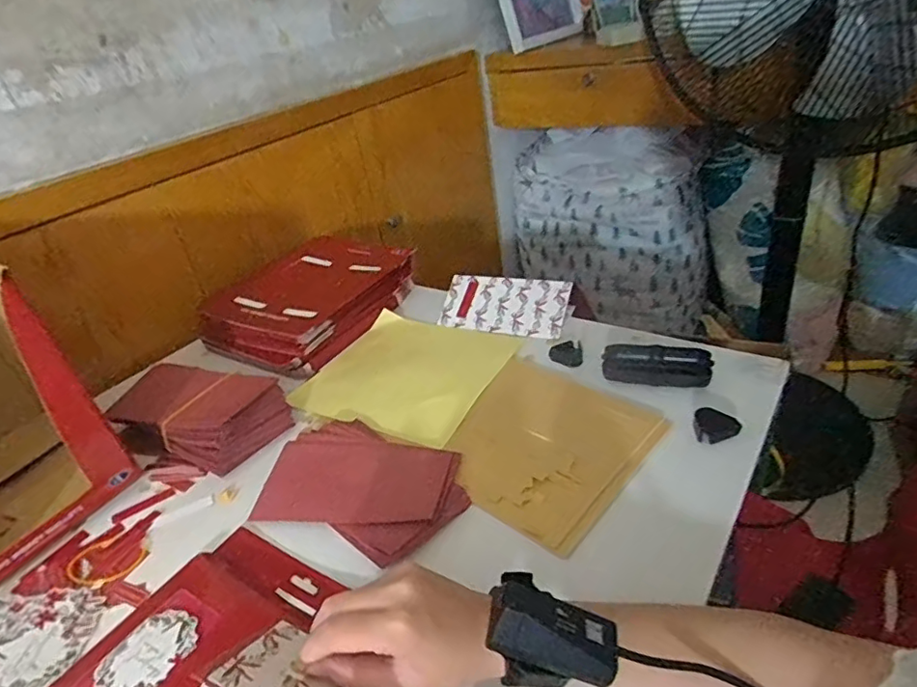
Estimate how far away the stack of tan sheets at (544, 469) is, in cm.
57.1
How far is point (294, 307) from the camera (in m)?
0.784
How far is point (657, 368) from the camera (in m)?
0.612
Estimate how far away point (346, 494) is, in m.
0.531
